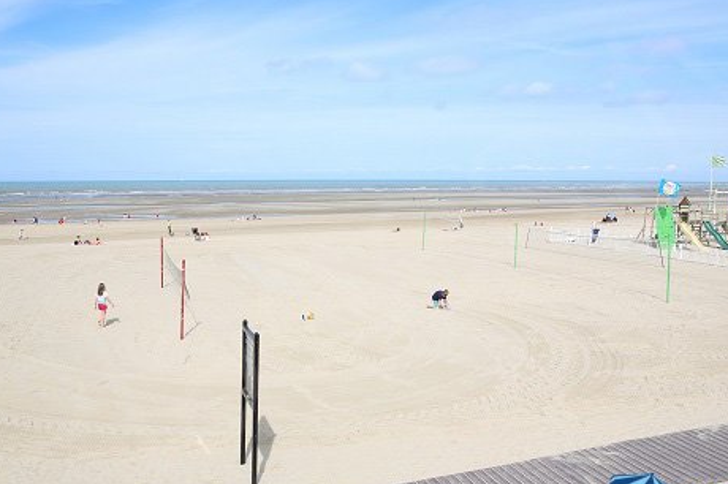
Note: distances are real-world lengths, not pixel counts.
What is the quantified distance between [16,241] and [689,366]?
3697 centimetres

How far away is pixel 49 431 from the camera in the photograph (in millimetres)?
10266

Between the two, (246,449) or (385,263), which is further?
(385,263)

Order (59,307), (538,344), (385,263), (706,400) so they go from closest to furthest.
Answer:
(706,400) → (538,344) → (59,307) → (385,263)

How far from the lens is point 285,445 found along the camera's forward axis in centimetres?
970

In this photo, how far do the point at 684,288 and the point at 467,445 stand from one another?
54.1 feet

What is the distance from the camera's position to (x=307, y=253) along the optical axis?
31847mm

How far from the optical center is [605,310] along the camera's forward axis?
62.7 feet

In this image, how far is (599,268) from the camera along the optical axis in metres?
27.4

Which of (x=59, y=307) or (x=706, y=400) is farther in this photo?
(x=59, y=307)

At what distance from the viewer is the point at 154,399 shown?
1169cm

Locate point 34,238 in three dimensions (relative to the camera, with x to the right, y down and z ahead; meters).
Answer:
(-20.17, -0.22, 40.17)

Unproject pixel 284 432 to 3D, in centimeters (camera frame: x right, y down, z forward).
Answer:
(-126, 302, 1023)

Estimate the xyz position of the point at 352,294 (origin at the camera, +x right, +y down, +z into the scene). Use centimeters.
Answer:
(-39, 178, 2161)

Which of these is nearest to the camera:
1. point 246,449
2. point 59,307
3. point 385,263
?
point 246,449

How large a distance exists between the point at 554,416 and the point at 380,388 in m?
3.33

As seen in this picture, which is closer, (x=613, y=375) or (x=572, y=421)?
(x=572, y=421)

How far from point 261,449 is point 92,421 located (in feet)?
10.4

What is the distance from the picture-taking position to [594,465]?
339 inches

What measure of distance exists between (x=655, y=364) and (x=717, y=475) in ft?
19.2

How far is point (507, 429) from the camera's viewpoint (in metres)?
10.1

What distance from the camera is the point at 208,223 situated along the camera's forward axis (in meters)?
51.5

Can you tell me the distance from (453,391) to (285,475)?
4.45 meters
